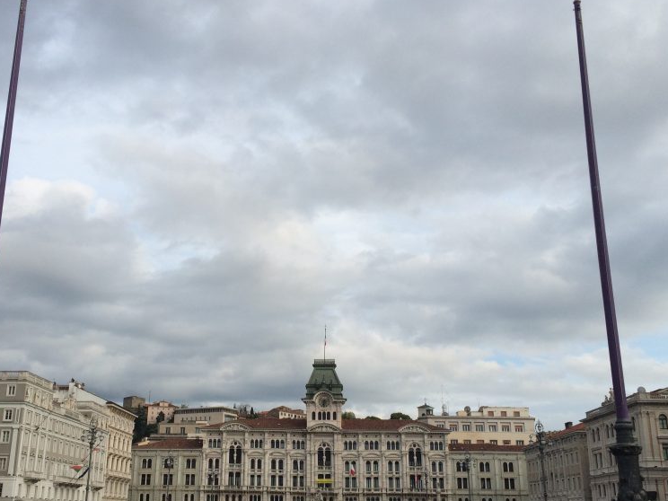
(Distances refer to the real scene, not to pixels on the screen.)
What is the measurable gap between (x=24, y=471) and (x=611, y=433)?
57.7 m

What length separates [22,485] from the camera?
65017mm

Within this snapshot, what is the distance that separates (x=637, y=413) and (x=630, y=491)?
56.0 meters

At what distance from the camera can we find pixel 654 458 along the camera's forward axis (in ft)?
231

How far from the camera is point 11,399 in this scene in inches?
2593

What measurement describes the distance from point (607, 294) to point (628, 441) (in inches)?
185

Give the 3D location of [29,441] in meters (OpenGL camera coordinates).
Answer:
(-28.59, -17.88, -66.95)

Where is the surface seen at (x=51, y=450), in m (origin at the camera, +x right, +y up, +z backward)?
(-28.79, -20.35, -72.86)

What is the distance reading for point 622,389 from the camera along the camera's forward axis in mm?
21947

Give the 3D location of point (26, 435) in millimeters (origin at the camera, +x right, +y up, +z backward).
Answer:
(-28581, -17217, -66348)

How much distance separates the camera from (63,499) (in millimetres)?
75476

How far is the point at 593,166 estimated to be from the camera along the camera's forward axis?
25.4m

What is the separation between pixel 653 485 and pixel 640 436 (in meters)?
4.53

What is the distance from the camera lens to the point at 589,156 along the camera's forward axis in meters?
25.6

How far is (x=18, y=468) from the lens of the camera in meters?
64.4

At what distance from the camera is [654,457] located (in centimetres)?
7026
